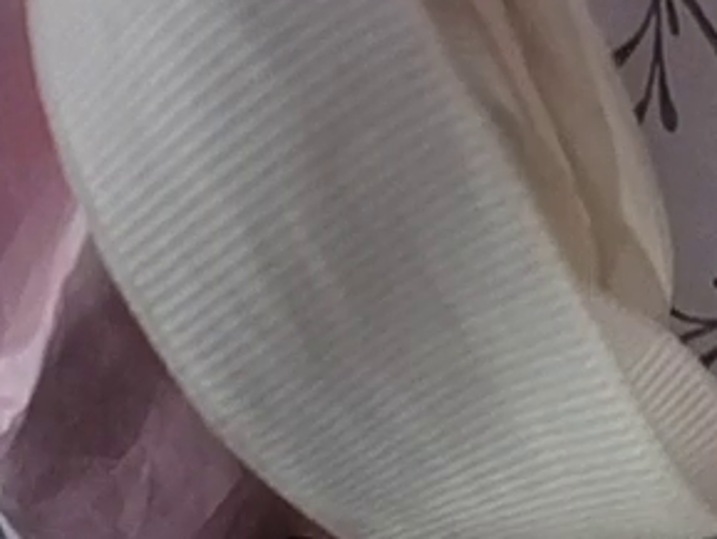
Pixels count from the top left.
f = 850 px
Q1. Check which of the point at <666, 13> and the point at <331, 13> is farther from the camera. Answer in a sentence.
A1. Of the point at <666, 13> and the point at <331, 13>, the one sitting further away is the point at <666, 13>.

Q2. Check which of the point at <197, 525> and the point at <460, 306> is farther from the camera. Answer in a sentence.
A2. Of the point at <197, 525> and the point at <460, 306>, the one sitting further away is the point at <197, 525>.

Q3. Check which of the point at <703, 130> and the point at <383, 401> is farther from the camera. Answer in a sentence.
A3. Of the point at <703, 130> and the point at <383, 401>, the one sitting further away is the point at <703, 130>.

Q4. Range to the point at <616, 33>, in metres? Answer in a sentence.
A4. The camera depth at the point at <616, 33> is 0.092 m.

